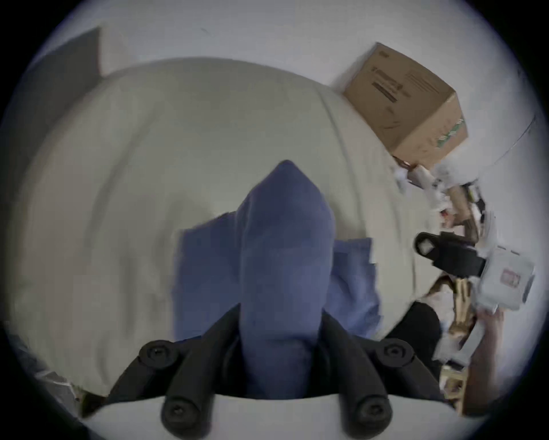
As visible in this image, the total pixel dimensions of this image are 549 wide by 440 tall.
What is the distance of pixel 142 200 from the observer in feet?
0.567

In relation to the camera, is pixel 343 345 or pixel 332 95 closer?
pixel 343 345

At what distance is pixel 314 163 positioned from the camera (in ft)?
1.080

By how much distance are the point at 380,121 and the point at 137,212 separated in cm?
100.2

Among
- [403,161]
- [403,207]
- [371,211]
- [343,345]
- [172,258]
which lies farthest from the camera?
[403,161]

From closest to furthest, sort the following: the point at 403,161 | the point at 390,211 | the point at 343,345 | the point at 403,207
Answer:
the point at 343,345, the point at 390,211, the point at 403,207, the point at 403,161

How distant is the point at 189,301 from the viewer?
5.72 inches

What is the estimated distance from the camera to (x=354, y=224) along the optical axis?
0.984 feet

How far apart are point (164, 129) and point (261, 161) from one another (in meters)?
0.203

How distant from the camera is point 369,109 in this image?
2.210ft

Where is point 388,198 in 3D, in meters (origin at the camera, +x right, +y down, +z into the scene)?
(0.343, -0.068, 0.413)

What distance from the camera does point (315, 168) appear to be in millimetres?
323

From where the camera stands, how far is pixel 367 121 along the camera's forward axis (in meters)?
0.700

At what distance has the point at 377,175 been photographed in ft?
1.448

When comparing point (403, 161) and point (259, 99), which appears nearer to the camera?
point (259, 99)

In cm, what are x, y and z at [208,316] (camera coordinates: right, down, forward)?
(-6.9, 9.9, 14.2)

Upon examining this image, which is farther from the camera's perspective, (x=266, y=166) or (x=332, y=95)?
(x=332, y=95)

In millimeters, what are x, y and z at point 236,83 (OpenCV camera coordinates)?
(-123, -443, 392)

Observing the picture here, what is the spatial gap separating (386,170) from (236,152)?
54.7 centimetres

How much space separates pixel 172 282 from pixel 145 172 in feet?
0.545

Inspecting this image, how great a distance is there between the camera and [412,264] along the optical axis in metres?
0.350

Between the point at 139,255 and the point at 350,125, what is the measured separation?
76.1cm

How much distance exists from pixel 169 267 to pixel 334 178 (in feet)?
1.126
